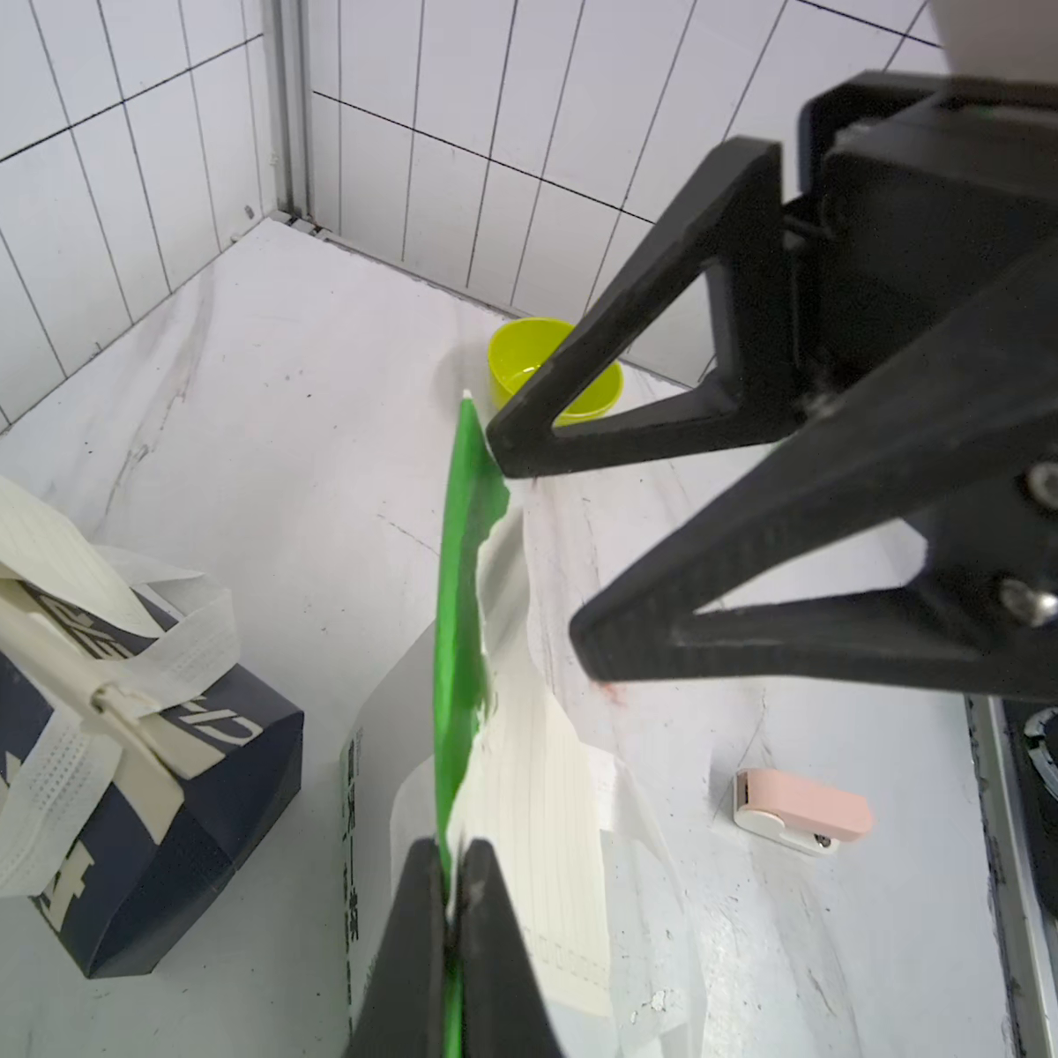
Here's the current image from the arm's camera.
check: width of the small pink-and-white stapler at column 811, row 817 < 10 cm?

yes

